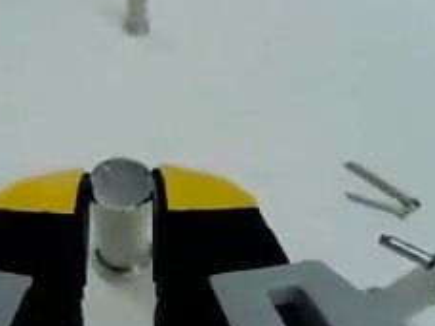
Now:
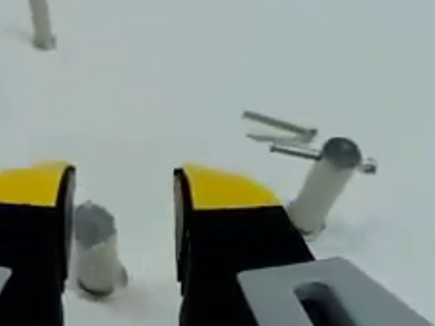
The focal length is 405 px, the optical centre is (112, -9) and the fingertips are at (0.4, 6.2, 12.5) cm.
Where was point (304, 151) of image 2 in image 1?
[413, 251]
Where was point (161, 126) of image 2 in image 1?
[247, 149]
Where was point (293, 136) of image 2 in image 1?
[395, 205]
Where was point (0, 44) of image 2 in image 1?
[88, 19]
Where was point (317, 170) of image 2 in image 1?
[422, 275]
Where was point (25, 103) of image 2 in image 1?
[98, 96]
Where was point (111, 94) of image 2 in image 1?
[201, 105]
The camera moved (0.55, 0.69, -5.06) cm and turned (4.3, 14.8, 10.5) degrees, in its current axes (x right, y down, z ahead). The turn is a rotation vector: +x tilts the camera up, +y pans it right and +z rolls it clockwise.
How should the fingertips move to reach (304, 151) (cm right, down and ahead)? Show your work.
In image 1: (413, 251)
Lens distortion: too large to triangulate
Depth by eye ≈ 15.3 cm
Right of the camera ≈ 8.4 cm
Down from the camera ≈ 7.0 cm
From the fingertips = (right, down, depth) - fingertips = (8.4, 7.0, 15.3) - (0.4, 6.2, 12.5) = (8.0, 0.8, 2.8) cm
Between the fingers? no
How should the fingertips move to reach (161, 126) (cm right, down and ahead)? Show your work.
In image 1: (247, 149)
Lens distortion: too large to triangulate
Depth by eye ≈ 24.9 cm
Right of the camera ≈ 3.1 cm
Down from the camera ≈ 8.7 cm
From the fingertips = (right, down, depth) - fingertips = (3.1, 8.7, 24.9) - (0.4, 6.2, 12.5) = (2.7, 2.5, 12.4) cm
Between the fingers? no
